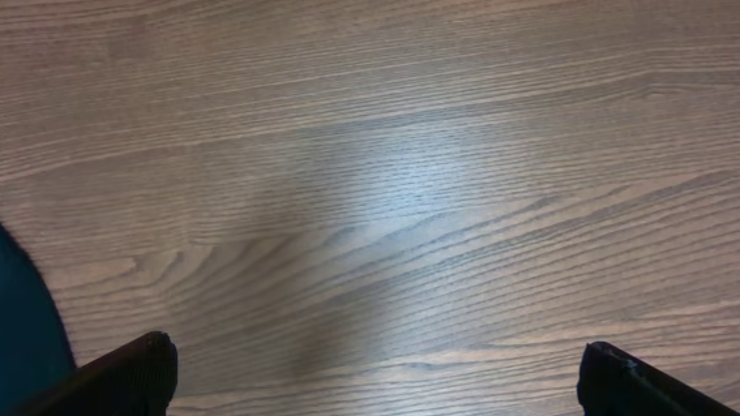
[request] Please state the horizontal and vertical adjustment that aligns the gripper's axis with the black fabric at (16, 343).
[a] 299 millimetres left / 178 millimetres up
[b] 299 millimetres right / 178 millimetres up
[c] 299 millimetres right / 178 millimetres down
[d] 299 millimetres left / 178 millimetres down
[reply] d
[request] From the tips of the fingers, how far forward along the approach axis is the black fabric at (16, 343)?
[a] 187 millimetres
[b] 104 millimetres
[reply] a
